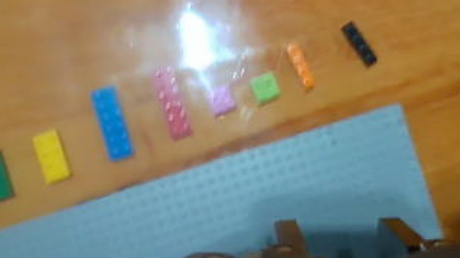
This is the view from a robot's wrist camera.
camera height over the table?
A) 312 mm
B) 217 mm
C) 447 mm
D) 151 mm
C) 447 mm
